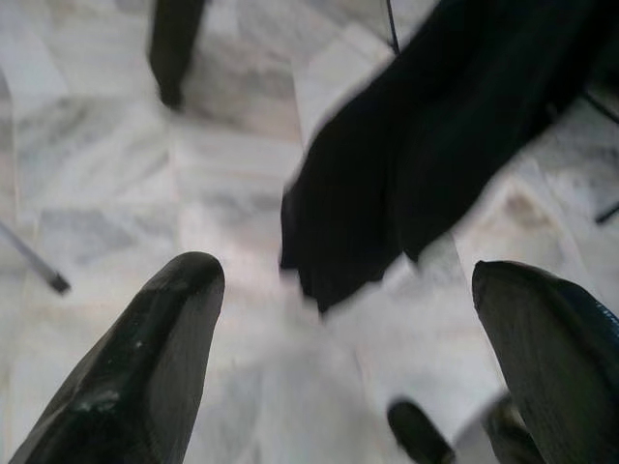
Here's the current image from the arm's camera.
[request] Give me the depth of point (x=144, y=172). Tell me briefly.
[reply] The image puts point (x=144, y=172) at a depth of 0.840 m.
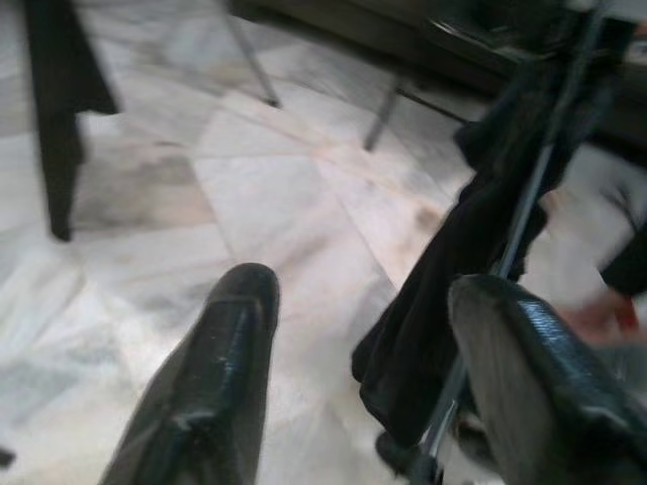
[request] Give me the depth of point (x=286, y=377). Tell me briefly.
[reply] The image puts point (x=286, y=377) at a depth of 0.822 m.
